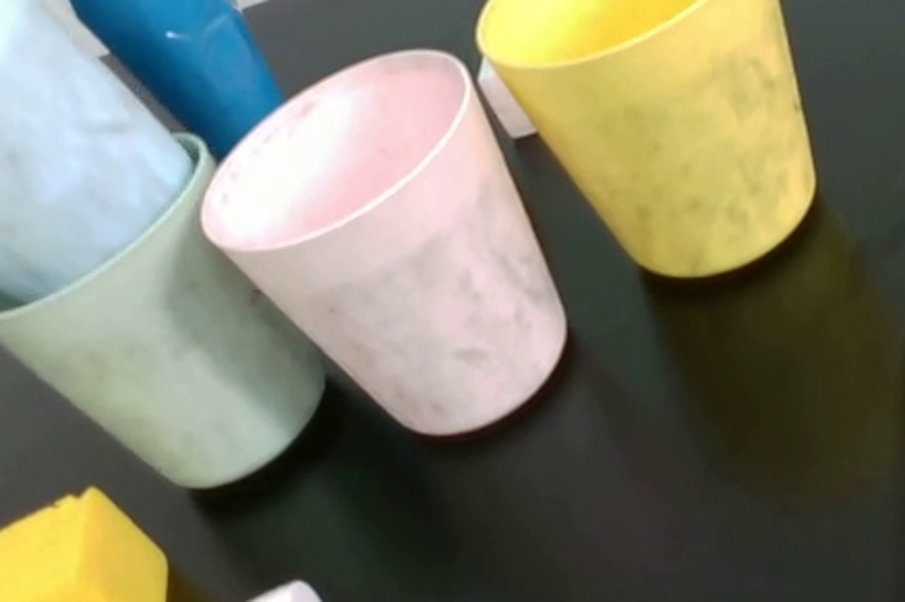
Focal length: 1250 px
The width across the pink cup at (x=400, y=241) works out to 6.5 cm.
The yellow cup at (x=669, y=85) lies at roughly 28.5 cm from the camera.
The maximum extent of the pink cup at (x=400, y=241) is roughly 10.2 cm.
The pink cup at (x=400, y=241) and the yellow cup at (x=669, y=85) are 7.1 cm apart.
